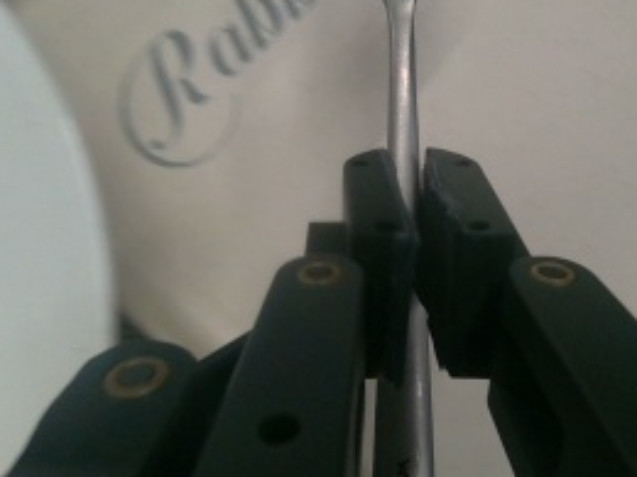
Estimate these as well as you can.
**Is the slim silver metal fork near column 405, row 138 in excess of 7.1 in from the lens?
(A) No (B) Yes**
A

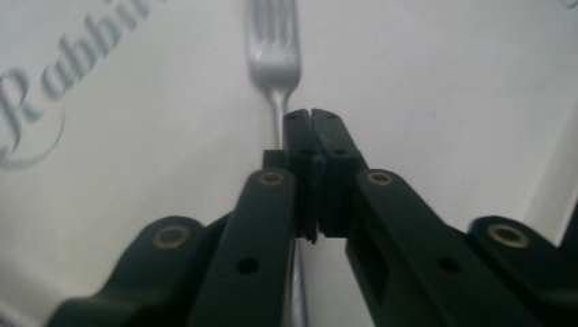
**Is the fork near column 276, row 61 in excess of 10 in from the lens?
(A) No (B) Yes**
A

